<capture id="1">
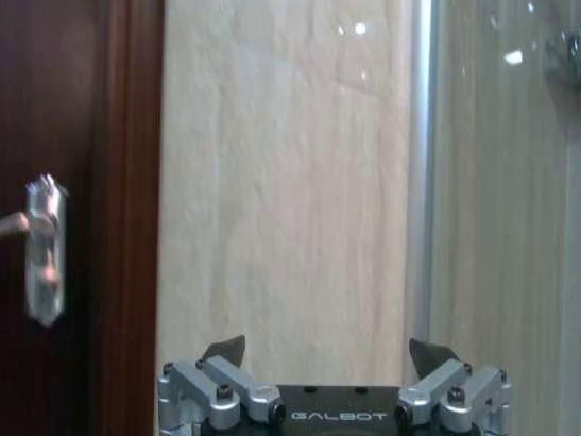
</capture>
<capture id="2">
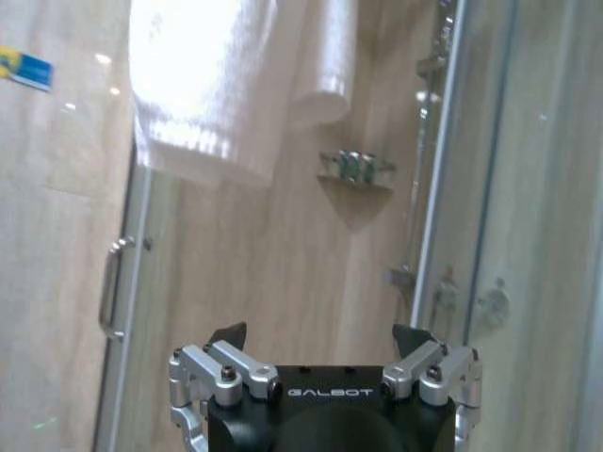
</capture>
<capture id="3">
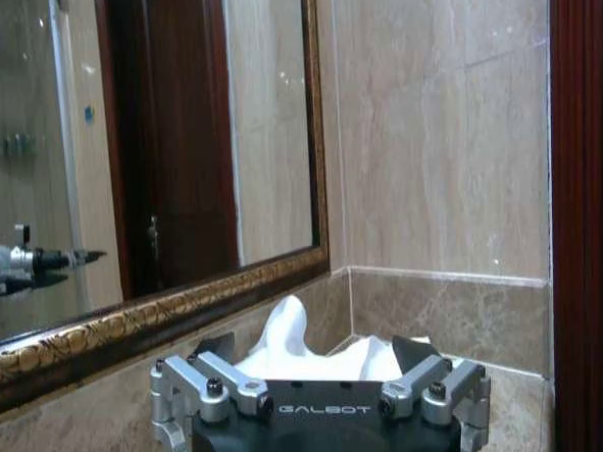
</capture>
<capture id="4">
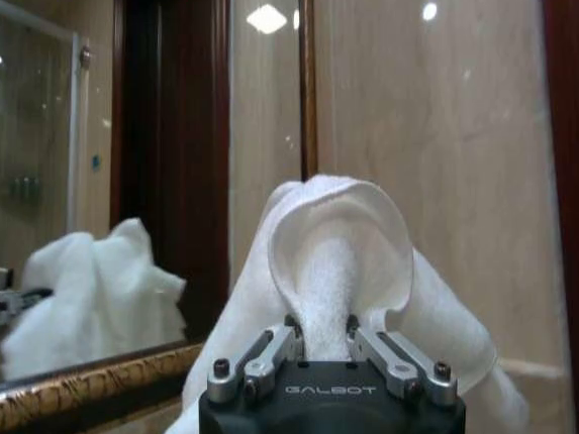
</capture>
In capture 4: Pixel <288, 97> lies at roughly 0.824 metres from the camera.
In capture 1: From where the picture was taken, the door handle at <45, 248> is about 0.439 metres away.
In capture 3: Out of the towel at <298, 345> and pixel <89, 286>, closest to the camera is the towel at <298, 345>.
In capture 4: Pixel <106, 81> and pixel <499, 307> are 1.644 metres apart.
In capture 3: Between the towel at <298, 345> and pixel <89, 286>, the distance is 1.484 metres.
